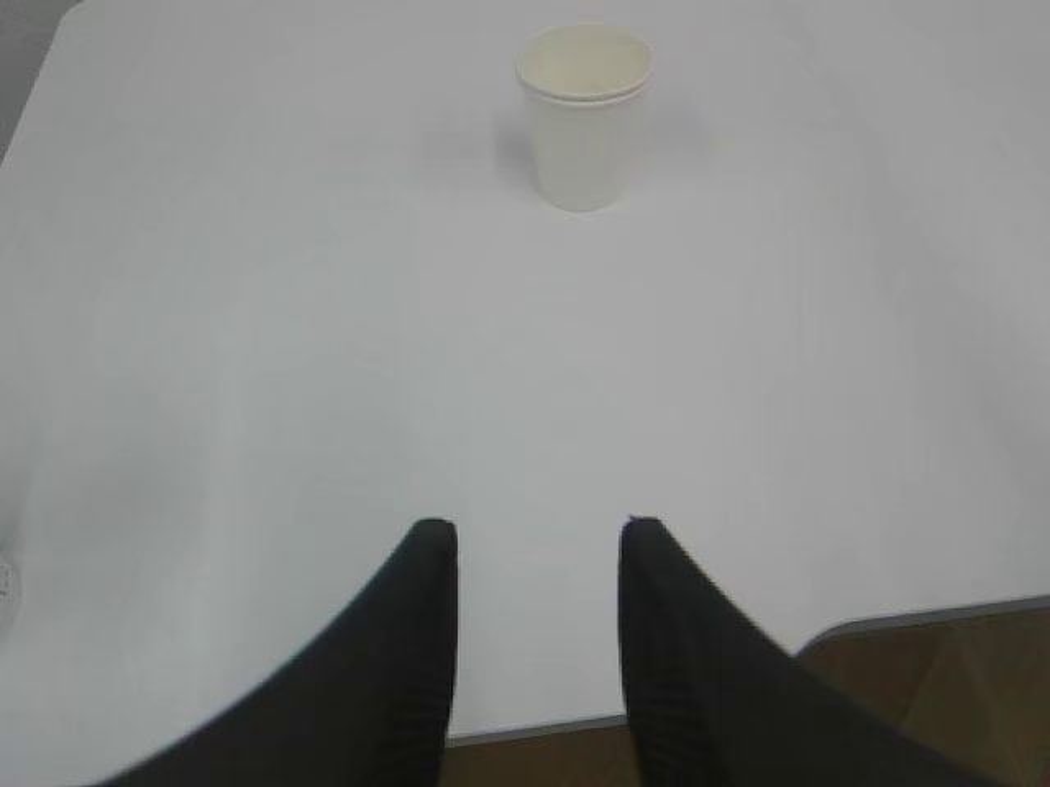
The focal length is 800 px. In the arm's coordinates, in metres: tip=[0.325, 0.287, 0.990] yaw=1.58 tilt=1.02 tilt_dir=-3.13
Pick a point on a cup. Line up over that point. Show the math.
Cup: pixel (586, 115)
Where the gripper would land: below the picture
Error right in the picture ≈ 0.028 m
Error up in the picture ≈ 0.320 m
Picture right, in the arm's axes = (cos(yaw), sin(yaw)) = (cos(1.58), sin(1.58)) = (-0.009, 1.000)
Picture up, in the arm's axes = (-sin(yaw), cos(yaw)) = (-1.000, -0.009)
Move = error right × picture right + error up × picture up = 0.028 × (-0.009, 1.000) + 0.320 × (-1.000, -0.009) = (-0.320, 0.025) m
Target = tip + move = (0.325, 0.287) + (-0.320, 0.025) = (0.005, 0.312) m
Distance to move = √((-0.320)² + 0.025²) = 0.321 m
Already lined up (within 0.02 m)? 0.321 ≥ 0.02, so no
